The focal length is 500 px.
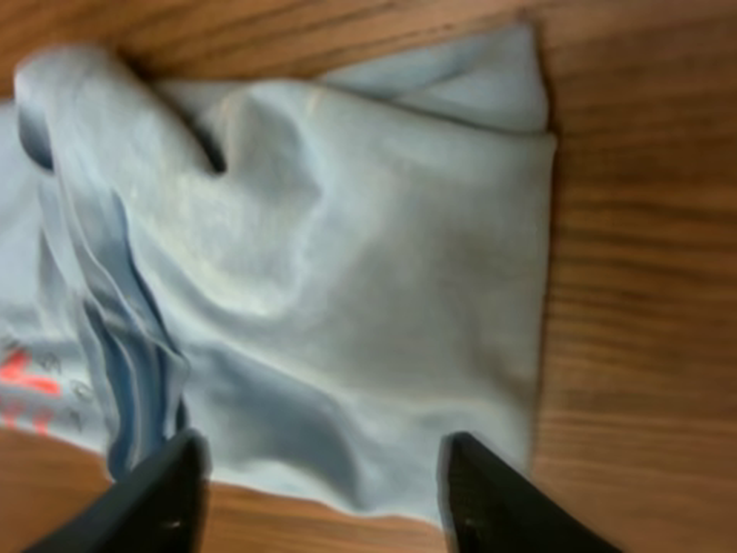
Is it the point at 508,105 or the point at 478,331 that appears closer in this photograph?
the point at 508,105

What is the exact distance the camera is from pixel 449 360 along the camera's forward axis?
0.184m

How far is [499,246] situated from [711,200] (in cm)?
5.6

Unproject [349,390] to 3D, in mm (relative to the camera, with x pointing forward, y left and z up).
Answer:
(188, 8, -43)

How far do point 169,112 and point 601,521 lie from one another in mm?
218

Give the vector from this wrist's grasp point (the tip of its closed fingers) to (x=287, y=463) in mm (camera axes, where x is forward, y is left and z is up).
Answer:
(116, 26, -45)

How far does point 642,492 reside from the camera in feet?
0.616

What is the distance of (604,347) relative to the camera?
6.62 inches

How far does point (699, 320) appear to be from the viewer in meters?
0.156

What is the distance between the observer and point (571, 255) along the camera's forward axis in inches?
6.25

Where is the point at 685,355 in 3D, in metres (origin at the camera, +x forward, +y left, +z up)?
(0.162, -0.097, -0.024)

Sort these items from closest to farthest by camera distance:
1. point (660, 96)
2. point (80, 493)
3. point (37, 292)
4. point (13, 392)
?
point (660, 96) → point (37, 292) → point (13, 392) → point (80, 493)

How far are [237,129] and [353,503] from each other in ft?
0.537

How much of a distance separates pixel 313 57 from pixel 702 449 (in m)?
0.179

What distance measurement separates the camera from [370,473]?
213 mm

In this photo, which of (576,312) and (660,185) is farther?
(576,312)

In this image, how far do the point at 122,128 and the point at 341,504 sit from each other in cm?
17.7

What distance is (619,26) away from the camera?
0.429 ft

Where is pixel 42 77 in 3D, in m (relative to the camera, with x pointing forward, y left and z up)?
(0.159, 0.111, 0.068)

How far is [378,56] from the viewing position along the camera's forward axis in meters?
0.149

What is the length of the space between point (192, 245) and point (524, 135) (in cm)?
11.3

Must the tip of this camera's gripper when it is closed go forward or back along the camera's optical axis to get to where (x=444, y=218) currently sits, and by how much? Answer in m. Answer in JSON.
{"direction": "forward", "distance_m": 0.069}

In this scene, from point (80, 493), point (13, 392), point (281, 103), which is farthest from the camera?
point (80, 493)

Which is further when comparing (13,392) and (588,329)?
(13,392)

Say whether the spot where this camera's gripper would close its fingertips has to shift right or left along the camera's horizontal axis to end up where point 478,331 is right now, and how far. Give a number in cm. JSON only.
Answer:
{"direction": "right", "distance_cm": 4.7}

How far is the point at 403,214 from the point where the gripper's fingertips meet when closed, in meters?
0.091

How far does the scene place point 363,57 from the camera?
0.151m
